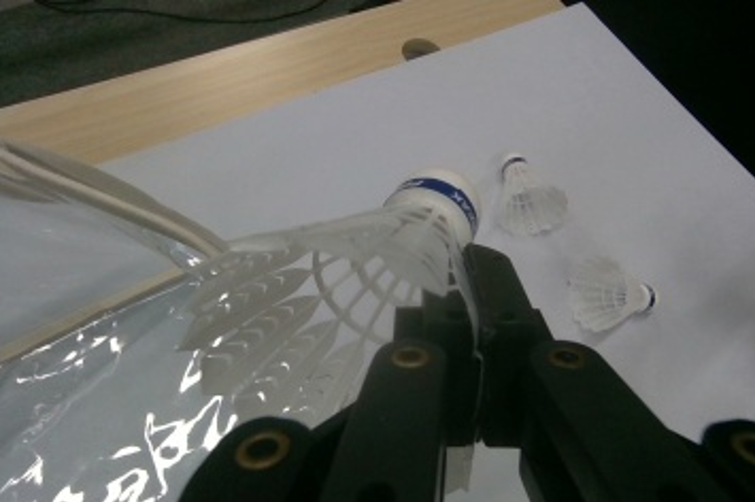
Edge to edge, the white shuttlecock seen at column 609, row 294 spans 5.9 cm.
